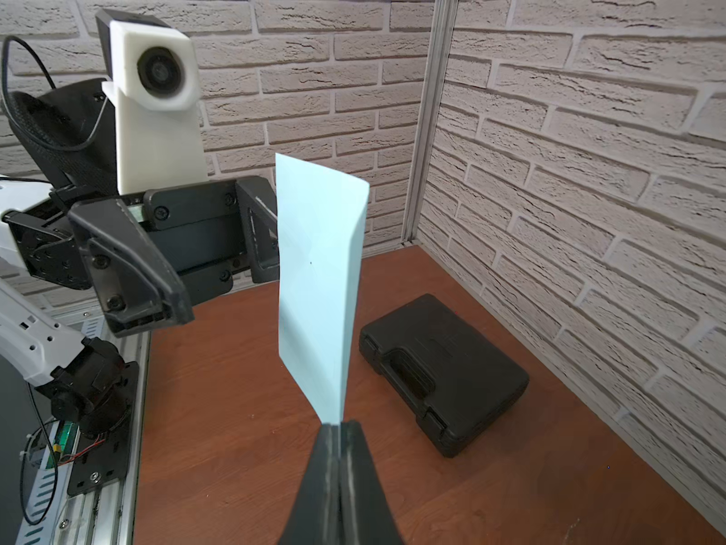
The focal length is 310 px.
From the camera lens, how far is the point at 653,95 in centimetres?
42.1

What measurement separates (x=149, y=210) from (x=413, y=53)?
28.87 inches

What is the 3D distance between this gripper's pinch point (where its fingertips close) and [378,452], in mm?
433

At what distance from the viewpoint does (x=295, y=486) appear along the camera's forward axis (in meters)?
0.433

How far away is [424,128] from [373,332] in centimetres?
52.0

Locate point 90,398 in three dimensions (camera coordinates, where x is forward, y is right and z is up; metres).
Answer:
(0.411, -0.391, -0.167)

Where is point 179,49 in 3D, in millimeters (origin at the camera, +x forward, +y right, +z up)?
(149, -95, 106)

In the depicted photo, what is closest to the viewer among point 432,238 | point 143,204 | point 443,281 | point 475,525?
point 143,204

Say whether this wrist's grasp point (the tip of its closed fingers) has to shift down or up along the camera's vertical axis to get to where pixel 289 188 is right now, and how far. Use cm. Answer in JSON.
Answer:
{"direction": "up", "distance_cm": 7.8}

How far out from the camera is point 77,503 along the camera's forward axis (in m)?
0.396

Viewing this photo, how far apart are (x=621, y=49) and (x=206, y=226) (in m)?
0.577

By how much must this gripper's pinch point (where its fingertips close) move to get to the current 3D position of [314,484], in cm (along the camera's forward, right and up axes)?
(-2.6, -0.5, 0.4)

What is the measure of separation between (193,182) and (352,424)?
0.172m

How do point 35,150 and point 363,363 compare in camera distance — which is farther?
point 363,363

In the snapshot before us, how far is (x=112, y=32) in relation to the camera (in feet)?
0.458

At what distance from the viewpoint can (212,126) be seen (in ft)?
1.935

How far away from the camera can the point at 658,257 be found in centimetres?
45.4

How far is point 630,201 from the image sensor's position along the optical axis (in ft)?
1.535

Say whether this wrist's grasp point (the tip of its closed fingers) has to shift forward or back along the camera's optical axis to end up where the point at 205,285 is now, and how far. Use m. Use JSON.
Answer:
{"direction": "forward", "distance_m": 0.088}

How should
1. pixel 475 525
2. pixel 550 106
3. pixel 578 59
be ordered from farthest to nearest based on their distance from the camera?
pixel 550 106 > pixel 578 59 > pixel 475 525

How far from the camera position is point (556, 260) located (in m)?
0.585

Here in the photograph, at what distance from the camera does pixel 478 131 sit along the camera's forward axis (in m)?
0.676

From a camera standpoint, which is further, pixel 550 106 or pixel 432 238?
pixel 432 238

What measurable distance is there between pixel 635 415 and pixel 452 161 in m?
0.571

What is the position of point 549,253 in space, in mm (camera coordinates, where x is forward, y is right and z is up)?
(593, 344, 34)

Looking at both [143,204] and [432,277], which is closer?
[143,204]
